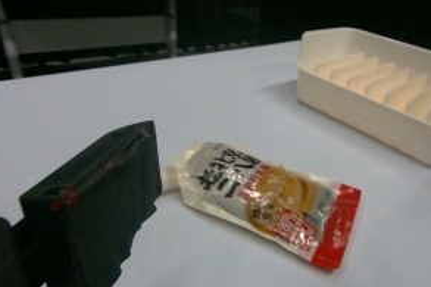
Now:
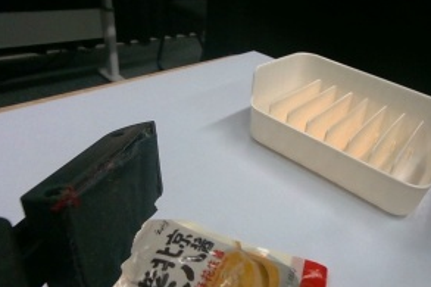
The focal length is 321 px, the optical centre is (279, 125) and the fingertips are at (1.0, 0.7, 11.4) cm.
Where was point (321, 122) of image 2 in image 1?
[362, 79]
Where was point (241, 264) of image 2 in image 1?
[284, 176]
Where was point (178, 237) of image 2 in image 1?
[231, 153]
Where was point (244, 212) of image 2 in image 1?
[289, 149]
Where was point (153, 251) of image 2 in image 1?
[210, 158]
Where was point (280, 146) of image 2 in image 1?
[323, 104]
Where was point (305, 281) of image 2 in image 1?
[340, 198]
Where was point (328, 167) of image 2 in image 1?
[367, 120]
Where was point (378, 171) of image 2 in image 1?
[415, 119]
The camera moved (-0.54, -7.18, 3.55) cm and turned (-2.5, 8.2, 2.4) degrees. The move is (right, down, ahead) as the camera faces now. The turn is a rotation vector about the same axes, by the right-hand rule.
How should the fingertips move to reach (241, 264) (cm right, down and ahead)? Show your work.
In image 1: (284, 176)
Lens distortion: small
Corrected for the turn = (284, 176) rotated by (2.5, -8.2, -2.4) degrees = (240, 163)
Parallax in y = 163 - 264 = -101 px
Pixels from centre = 163 - 125 = 38 px
Depth = (focal length * move down - pixels from centre * move ahead) / parallax = (321 * (-7.18) - 38 * 3.55) / (-101) = (-2304.78 - 134.9) / (-101) = -2439.68 / (-101) = 24.2 cm
Right of the camera = (x - centre x) * depth / focal length = (241 - 279) * 24.2 / 321 = -2.9 cm
Down from the camera = (y - centre y) * depth / focal length = (264 - 125) * 24.2 / 321 = 10.5 cm
Offset = (right, down, depth) - fingertips = (-2.9, 10.5, 24.2) - (1.0, 0.7, 11.4) = (-3.9, 9.8, 12.8) cm
If I closed now, would that point be between the fingertips? no
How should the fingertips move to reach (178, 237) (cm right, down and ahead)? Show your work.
In image 1: (231, 153)
Lens distortion: small
Corrected for the turn = (231, 153) rotated by (2.5, -8.2, -2.4) degrees = (184, 143)
Parallax in y = 143 - 237 = -94 px
Pixels from centre = 143 - 125 = 18 px
Depth = (focal length * move down - pixels from centre * move ahead) / parallax = (321 * (-7.18) - 18 * 3.55) / (-94) = (-2304.78 - 63.9) / (-94) = -2368.68 / (-94) = 25.2 cm
Right of the camera = (x - centre x) * depth / focal length = (178 - 279) * 25.2 / 321 = -7.9 cm
Down from the camera = (y - centre y) * depth / focal length = (237 - 125) * 25.2 / 321 = 8.8 cm
Offset = (right, down, depth) - fingertips = (-7.9, 8.8, 25.2) - (1.0, 0.7, 11.4) = (-8.9, 8.1, 13.8) cm
If I closed now, would that point be between the fingertips? no
